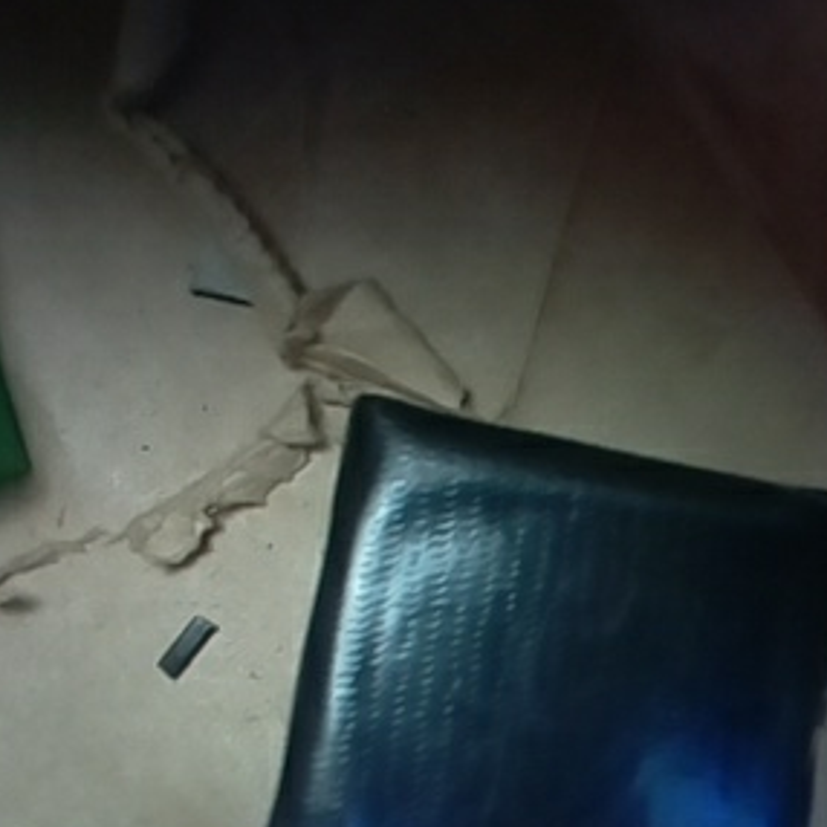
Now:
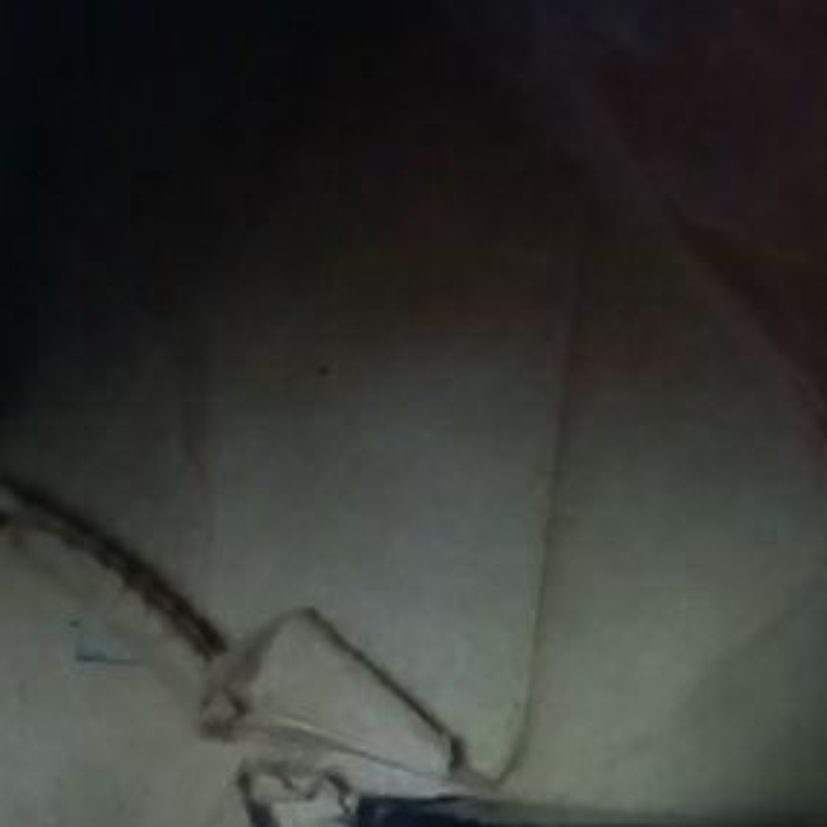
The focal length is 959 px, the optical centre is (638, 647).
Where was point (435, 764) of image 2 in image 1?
[450, 401]
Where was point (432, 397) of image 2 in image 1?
[488, 149]
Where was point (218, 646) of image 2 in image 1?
[304, 290]
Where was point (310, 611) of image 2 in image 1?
[375, 281]
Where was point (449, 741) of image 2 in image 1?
[462, 389]
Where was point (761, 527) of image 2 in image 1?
[708, 282]
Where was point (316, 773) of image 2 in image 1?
[361, 392]
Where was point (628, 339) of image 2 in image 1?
[635, 135]
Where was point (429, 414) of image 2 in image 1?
[484, 160]
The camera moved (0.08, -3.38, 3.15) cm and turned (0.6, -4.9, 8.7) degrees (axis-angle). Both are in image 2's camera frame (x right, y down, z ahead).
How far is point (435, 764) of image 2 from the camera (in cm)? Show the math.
Same point in image 1: (450, 401)
Lens distortion: small
Without the rotation = (450, 401) rotated by (-0.6, 4.9, -8.7) degrees = (501, 440)
Parallax in y = 440 - 764 = -324 px
Pixels from centre = 440 - 647 = -207 px
Depth = (focal length * move down - pixels from centre * move ahead) / parallax = (959 * (-3.38) - (-207) * 3.15) / (-324) = (-3241.42 - (-652.05)) / (-324) = -2589.37 / (-324) = 8.0 cm
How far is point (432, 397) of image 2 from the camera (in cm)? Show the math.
Same point in image 1: (488, 149)
Lens distortion: too large to triangulate
Depth by eye ≈ 8.2 cm
